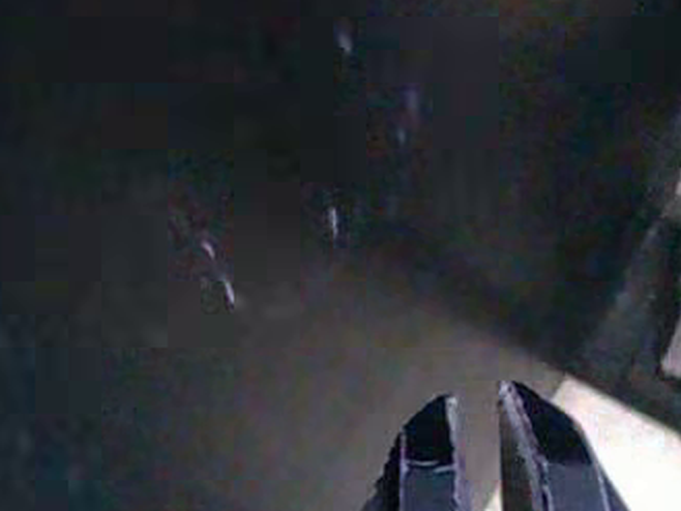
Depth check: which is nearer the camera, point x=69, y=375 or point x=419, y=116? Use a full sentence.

Comparing how far point x=69, y=375 and point x=419, y=116 are from the camera, the nearer is point x=69, y=375.

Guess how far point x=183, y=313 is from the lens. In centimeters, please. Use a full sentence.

As far as I can tell, point x=183, y=313 is 15.8 centimeters from the camera.

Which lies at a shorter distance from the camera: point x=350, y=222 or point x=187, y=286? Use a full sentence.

From the camera's viewpoint, the closer of point x=350, y=222 and point x=187, y=286 is point x=187, y=286.

